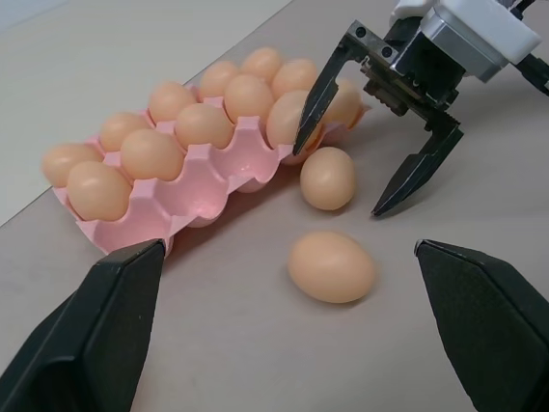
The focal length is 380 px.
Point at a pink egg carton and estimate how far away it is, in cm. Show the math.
Location: (163, 207)
Opposite edges: (83, 231), (347, 131)
Apparent size = sqrt((347 - 83)**2 + (231 - 131)**2) = 282 px
Real size ~ 20.1 cm
Distance = focal length * real size / apparent size = 380 * 20.1 / 282 = 27.1 cm
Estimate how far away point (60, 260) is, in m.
0.257
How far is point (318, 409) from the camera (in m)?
0.178
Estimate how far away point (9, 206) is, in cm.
29.9
